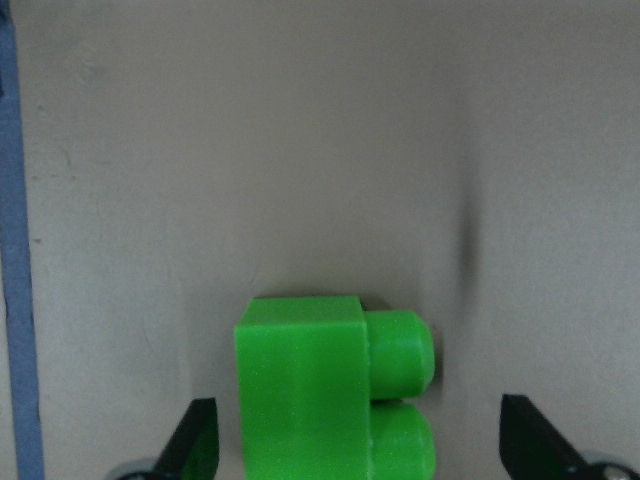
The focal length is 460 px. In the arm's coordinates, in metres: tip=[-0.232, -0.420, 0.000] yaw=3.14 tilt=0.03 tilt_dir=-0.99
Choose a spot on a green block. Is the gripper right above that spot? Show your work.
Green block: at (318, 357)
Where the gripper would land: (357, 410)
Error right in the image ≈ -0.012 m
Error up in the image ≈ 0.029 m
Image right, in the arm's axes = (cos(yaw), sin(yaw)) = (cos(3.14), sin(3.14)) = (-1.000, 0.002)
Image up, in the arm's axes = (-sin(yaw), cos(yaw)) = (-0.002, -1.000)
Move = error right · image right + error up · image up = -0.012 · (-1.000, 0.002) + 0.029 · (-0.002, -1.000) = (0.012, -0.029) m
New position = tip + move = (-0.232, -0.420) + (0.012, -0.029) = (-0.220, -0.449) m
Length of the move = √(0.012² + (-0.029)²) = 0.031 m
Lined up (within 0.02 m)? 0.031 ≥ 0.02, so no
